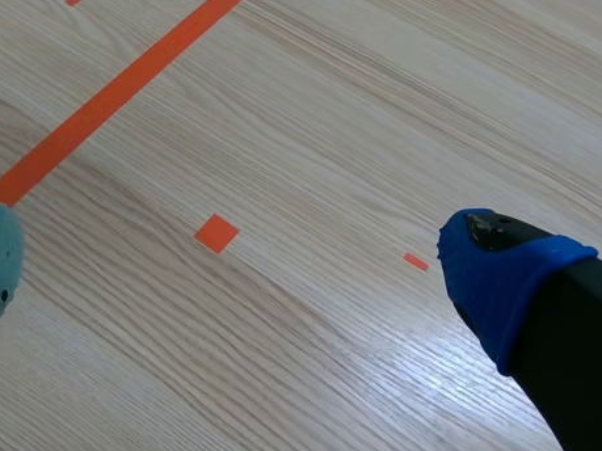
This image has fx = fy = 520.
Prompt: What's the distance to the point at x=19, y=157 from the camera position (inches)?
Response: I'd say 11.8 inches.

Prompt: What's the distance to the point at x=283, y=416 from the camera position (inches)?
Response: I'd say 10.4 inches.

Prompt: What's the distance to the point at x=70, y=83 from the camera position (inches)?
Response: I'd say 13.0 inches.

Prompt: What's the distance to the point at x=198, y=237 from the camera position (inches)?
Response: I'd say 11.7 inches.

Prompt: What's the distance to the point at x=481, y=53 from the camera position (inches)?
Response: I'd say 16.0 inches.

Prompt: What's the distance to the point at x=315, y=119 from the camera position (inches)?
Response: I'd say 13.8 inches.

